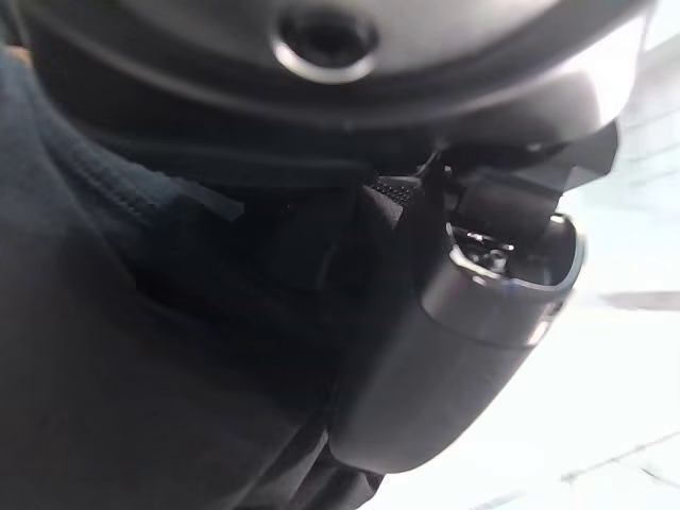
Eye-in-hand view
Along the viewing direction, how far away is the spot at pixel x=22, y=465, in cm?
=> 7 cm
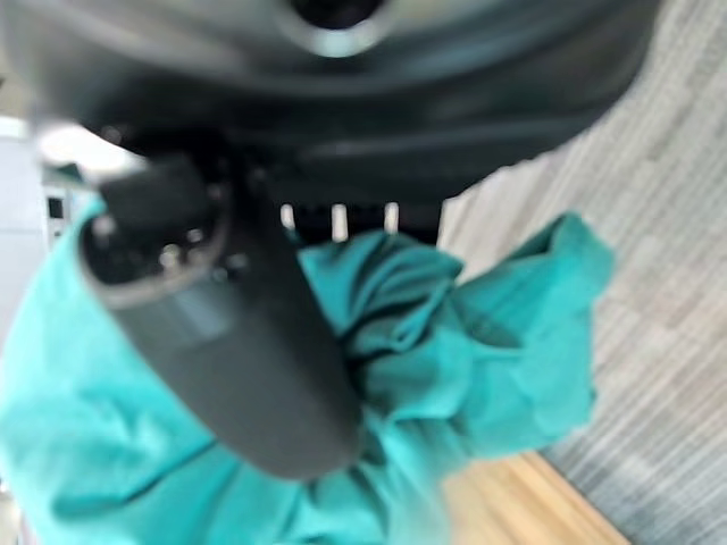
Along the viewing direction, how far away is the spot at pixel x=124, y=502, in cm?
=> 8 cm
